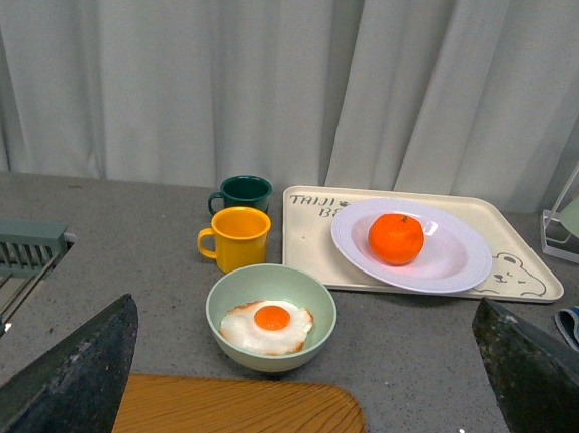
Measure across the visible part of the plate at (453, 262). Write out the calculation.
Real size ~ 22.5 cm
Opposite edges: (332, 222), (490, 269)
Size in pixels = sqrt((490 - 332)**2 + (269 - 222)**2) = 165 px
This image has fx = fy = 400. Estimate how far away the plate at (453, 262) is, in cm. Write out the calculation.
Depth = focal length * real size / size in pixels = 400 * 22.5 / 165 = 54.5 cm
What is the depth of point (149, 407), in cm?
35.9
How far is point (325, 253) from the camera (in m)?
0.588
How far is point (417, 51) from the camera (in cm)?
60.2
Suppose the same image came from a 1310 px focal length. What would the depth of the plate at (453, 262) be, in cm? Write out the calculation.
Depth = focal length * real size / size in pixels = 1310 * 22.5 / 165 = 178.6 cm
